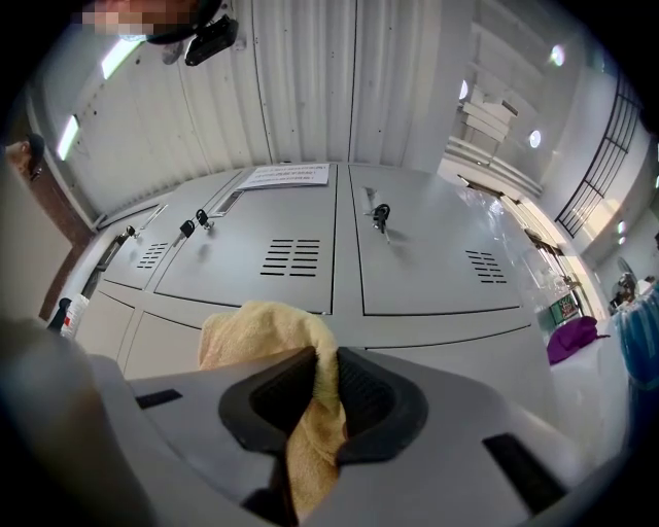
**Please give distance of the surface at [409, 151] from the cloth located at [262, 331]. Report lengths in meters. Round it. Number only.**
1.63

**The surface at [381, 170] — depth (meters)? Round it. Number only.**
0.38

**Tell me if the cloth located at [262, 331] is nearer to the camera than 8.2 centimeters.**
no

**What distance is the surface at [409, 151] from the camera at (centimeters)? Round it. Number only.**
109

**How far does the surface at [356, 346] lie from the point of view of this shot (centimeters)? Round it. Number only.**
13

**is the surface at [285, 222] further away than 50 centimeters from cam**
no

